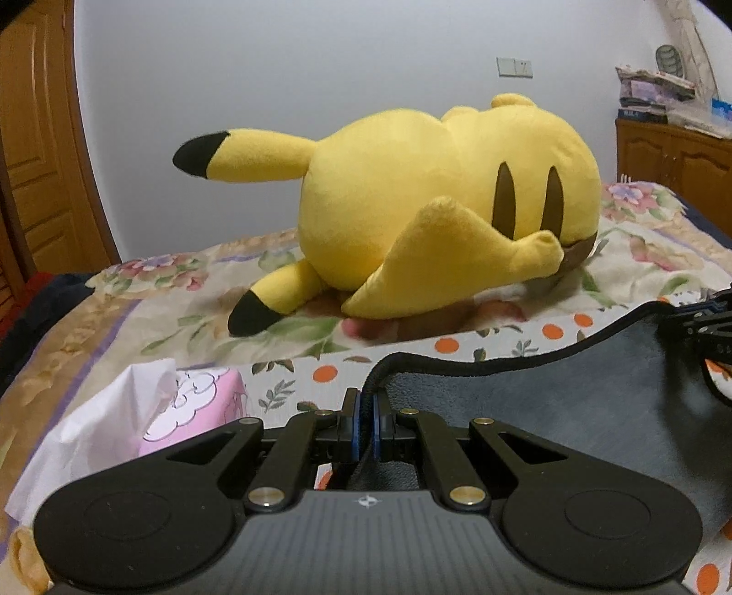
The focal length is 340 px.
* **spatial distance the large yellow Pikachu plush at (449, 219) to the dark grey towel at (548, 403):** 0.151 m
* **sensor-to-pink tissue pack at (183, 403) distance:** 0.178 m
* **the dark grey towel at (548, 403) camera distance:** 0.197 m
* **depth at the large yellow Pikachu plush at (449, 219):** 0.246 m
* **the spot at pixel (183, 111) camera range:** 1.089 m
* **the spot at pixel (320, 62) ↔ the pink tissue pack at (183, 403) distance:** 1.381 m
* **the spot at pixel (451, 340) camera distance:** 0.295 m
* **farther from camera (the spot at pixel (220, 78) vs the spot at pixel (442, 545)):** The spot at pixel (220, 78)
